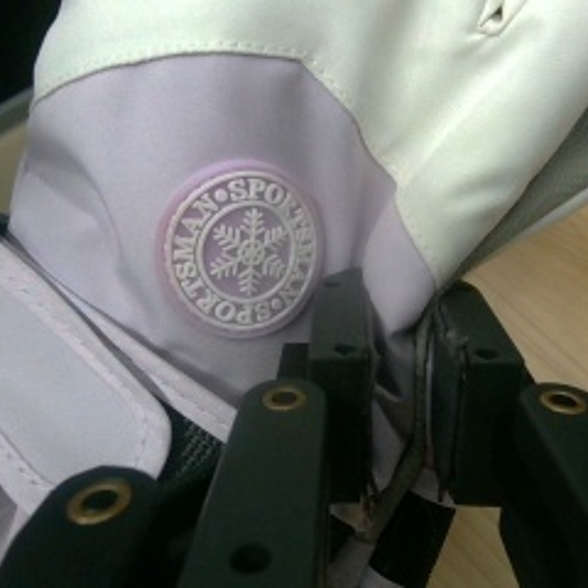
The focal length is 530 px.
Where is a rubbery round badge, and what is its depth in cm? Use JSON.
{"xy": [241, 258], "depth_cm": 8.9}
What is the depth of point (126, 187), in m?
0.083
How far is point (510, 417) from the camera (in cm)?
7.6
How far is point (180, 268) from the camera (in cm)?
8.6
